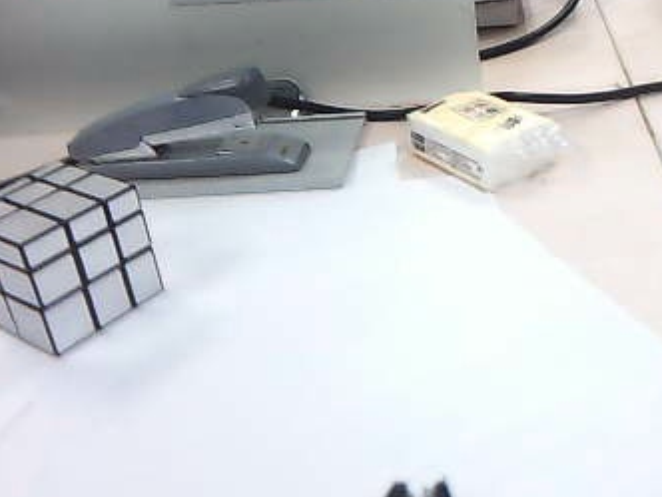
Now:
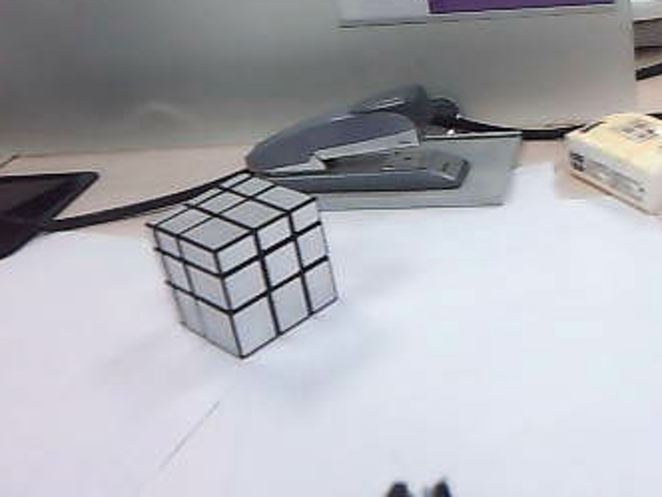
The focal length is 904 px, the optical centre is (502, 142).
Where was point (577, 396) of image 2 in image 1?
[404, 375]
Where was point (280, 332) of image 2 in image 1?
[99, 326]
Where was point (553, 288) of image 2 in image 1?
[388, 269]
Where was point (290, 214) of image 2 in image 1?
[105, 204]
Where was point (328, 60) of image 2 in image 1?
[160, 41]
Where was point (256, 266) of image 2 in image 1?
[68, 259]
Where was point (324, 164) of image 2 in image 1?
[153, 150]
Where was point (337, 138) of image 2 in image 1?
[167, 123]
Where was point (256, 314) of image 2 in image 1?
[71, 309]
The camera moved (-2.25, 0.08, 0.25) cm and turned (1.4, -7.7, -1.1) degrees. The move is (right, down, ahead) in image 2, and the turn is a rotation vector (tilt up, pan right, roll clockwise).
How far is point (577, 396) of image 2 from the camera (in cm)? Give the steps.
Match in image 1: (404, 375)
Lens distortion: small
Corrected for the turn = (404, 375) rotated by (-1.4, 7.7, 1.1) degrees = (521, 397)
Disparity in x = 521 − 577 = -56 px
Pixels from centre = 521 − 502 = 19 px
Depth = (focal length × move right − pixels from centre × move ahead) ÷ disparity = (904 × (-2.25) − 19 × 0.25) ÷ (-56) = (-2034 − 4.75) ÷ (-56) = -2038.75 ÷ (-56) = 36.4 cm
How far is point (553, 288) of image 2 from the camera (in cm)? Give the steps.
Match in image 1: (388, 269)
Lens distortion: small
Corrected for the turn = (388, 269) rotated by (-1.4, 7.7, 1.1) degrees = (507, 289)
Disparity in x = 507 − 553 = -46 px
Pixels from centre = 507 − 502 = 5 px
Depth = (focal length × move right − pixels from centre × move ahead) ÷ disparity = (904 × (-2.25) − 5 × 0.25) ÷ (-46) = (-2034 − 1.25) ÷ (-46) = -2035.25 ÷ (-46) = 44.2 cm
